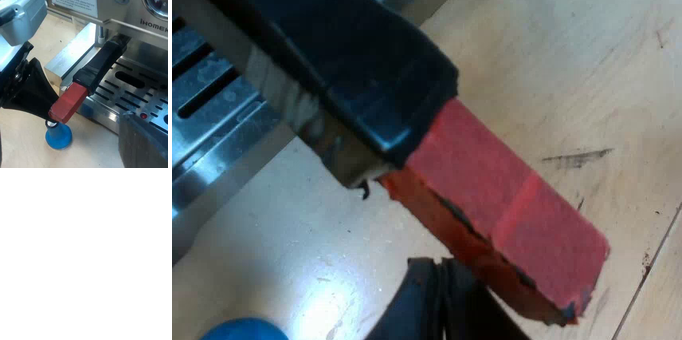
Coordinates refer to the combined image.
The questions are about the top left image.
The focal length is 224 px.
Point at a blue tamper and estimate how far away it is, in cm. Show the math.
Location: (58, 135)
Edge pixels: (45, 135), (72, 136)
Size in pixels = √((72 − 45)² + (136 − 135)²) = 27 px
Real size ≈ 5.1 cm
Depth = focal length × real size / size in pixels = 224 × 5.1 / 27 = 42.3 cm
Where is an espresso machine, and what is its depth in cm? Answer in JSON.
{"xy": [149, 24], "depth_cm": 21.7}
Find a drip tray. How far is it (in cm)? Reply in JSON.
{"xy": [138, 90], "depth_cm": 39.8}
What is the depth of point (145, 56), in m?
0.410
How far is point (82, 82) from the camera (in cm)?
25.8
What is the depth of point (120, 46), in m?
0.293
